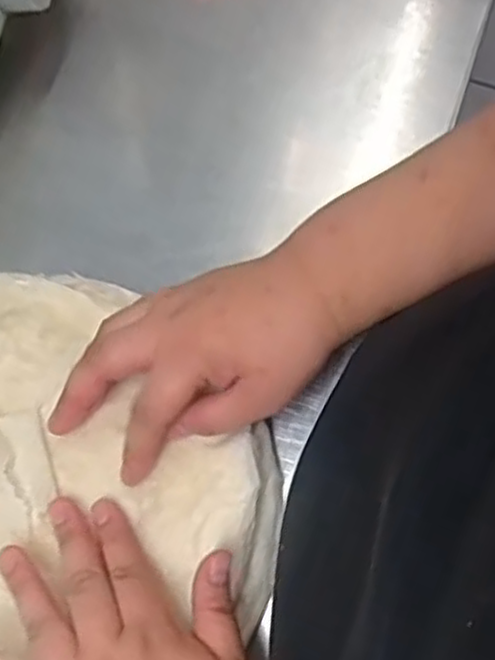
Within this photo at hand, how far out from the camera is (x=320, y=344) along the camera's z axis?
0.365m

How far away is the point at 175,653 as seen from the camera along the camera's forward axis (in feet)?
1.066

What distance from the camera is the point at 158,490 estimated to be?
1.269 feet

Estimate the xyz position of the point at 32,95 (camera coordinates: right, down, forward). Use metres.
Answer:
(-0.134, -0.146, 0.493)

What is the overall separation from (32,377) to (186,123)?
0.189m

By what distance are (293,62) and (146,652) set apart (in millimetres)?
361

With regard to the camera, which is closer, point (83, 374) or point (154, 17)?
point (83, 374)

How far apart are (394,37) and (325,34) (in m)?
0.044

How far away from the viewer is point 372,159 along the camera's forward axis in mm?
465

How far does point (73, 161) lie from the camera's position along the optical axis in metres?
0.485

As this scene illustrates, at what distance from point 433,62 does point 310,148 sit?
96 millimetres

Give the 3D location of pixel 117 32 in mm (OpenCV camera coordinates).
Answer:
(-82, -189, 499)

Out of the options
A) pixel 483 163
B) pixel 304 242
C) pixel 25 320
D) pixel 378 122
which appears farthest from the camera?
pixel 378 122

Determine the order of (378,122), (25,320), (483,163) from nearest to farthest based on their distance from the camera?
1. (483,163)
2. (25,320)
3. (378,122)

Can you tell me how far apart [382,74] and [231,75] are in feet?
0.315

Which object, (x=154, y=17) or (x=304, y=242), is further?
(x=154, y=17)

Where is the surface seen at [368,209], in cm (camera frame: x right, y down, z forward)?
(5.9, -5.8, 36.1)

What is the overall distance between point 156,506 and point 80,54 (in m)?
0.296

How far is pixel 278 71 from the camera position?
0.486 m

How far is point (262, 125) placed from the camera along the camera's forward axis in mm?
483

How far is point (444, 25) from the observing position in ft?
1.585

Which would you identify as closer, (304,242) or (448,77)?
(304,242)

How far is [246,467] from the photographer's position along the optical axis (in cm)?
37.9
